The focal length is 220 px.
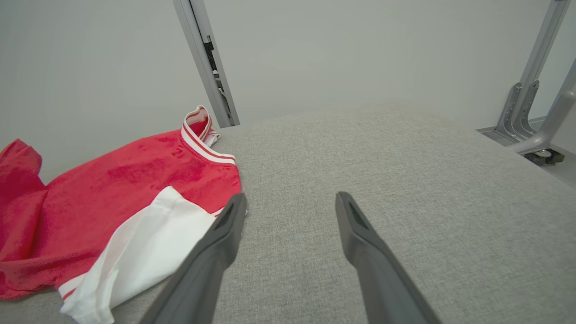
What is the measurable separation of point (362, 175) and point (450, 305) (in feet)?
0.439

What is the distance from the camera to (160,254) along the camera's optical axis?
17.8 centimetres

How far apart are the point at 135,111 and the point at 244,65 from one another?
349mm

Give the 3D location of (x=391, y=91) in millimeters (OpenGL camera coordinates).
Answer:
(340, 227, -717)

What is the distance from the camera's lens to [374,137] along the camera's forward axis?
30.9 centimetres

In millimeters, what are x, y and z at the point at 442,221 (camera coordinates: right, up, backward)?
(131, -50, -183)

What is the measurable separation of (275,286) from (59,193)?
0.273m

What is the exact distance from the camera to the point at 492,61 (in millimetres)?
686

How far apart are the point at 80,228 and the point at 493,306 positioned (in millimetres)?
343

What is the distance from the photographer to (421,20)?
23.95 inches

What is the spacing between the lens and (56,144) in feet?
2.157

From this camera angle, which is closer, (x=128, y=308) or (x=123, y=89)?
(x=128, y=308)

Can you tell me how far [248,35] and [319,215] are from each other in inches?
22.31

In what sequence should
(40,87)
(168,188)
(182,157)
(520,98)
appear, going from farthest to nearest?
(520,98) → (40,87) → (182,157) → (168,188)

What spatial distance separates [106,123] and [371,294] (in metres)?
0.830

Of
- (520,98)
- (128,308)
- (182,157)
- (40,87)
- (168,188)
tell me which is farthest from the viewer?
(520,98)

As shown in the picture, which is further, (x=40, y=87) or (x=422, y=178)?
(x=40, y=87)

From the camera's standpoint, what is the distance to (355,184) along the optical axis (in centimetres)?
23.2

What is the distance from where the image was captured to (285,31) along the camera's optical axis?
0.598 m

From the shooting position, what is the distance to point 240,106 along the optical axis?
69.6cm

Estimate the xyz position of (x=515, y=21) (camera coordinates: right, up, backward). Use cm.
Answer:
(68.8, 42.1, -62.2)

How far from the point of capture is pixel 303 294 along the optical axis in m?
0.154

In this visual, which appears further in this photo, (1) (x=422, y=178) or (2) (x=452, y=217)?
(1) (x=422, y=178)
